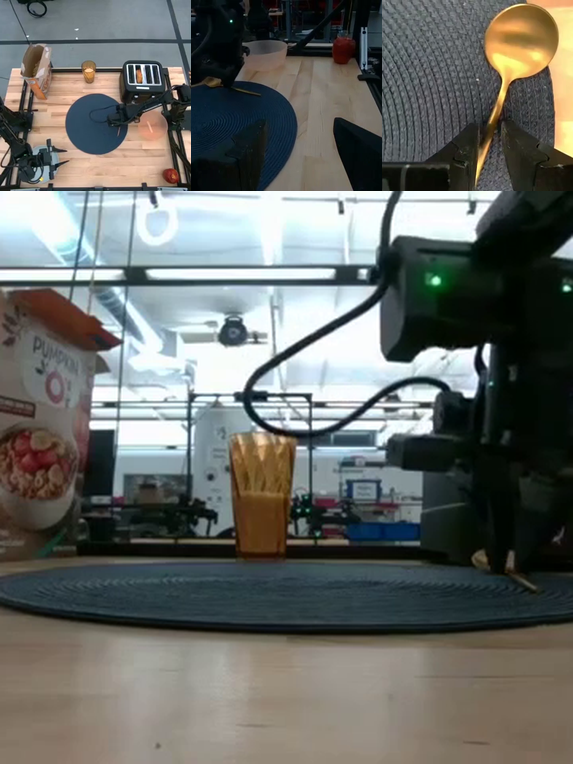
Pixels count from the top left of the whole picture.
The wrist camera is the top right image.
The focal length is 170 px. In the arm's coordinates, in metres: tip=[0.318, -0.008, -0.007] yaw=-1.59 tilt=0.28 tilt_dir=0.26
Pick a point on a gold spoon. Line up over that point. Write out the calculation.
Gold spoon: pixel (516, 48)
Spot straight below the gripper: (492, 125)
Error right in the image ≈ 0.013 m
Error up in the image ≈ 0.048 m
Image right, in the arm's axes = (cos(yaw), sin(yaw)) = (cos(-1.59), sin(-1.59)) = (-0.019, -1.000)
Image up, in the arm's axes = (-sin(yaw), cos(yaw)) = (1.000, -0.019)
Move = error right · image right + error up · image up = 0.013 · (-0.019, -1.000) + 0.048 · (1.000, -0.019) = (0.048, -0.014) m
New position = tip + move = (0.318, -0.008) + (0.048, -0.014) = (0.366, -0.022) m
Length of the move = √(0.048² + (-0.014)²) = 0.050 m
Already lined up (within 0.02 m)? 0.050 ≥ 0.02, so no
